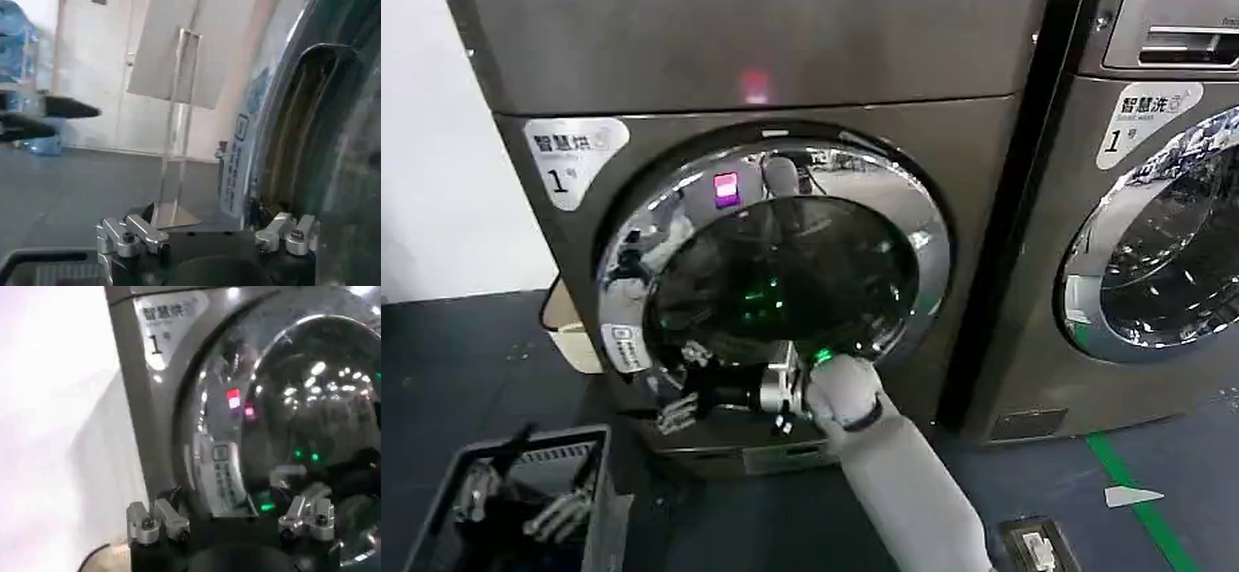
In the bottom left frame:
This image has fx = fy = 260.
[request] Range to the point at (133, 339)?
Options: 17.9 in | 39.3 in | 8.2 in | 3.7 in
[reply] 17.9 in
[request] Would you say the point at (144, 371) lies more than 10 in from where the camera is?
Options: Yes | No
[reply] Yes
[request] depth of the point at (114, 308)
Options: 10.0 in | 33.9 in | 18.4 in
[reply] 18.4 in
